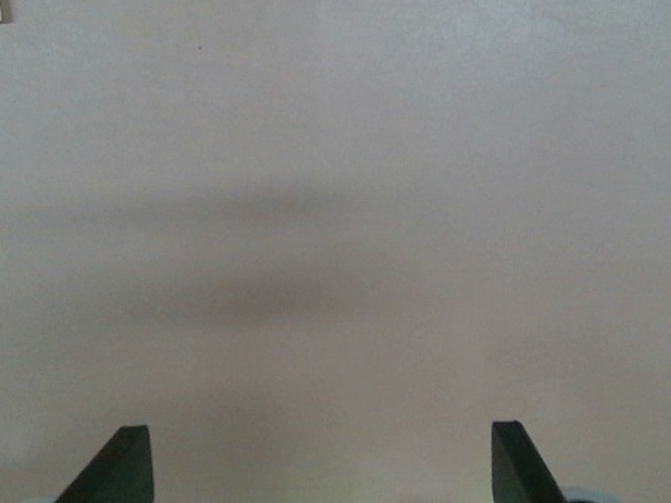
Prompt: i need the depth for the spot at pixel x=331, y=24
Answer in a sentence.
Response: Relative to the camera, the spot at pixel x=331, y=24 sits at a depth of 52.6 cm.

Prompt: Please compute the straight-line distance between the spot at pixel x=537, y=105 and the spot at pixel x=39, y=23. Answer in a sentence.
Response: The distance of the spot at pixel x=537, y=105 from the spot at pixel x=39, y=23 is about 48.0 cm.

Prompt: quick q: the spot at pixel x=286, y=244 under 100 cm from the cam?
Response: yes

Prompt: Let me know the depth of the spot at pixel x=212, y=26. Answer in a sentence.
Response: The camera depth at the spot at pixel x=212, y=26 is 53.6 cm.

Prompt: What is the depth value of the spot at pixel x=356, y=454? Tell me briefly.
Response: The depth of the spot at pixel x=356, y=454 is 65.6 cm.

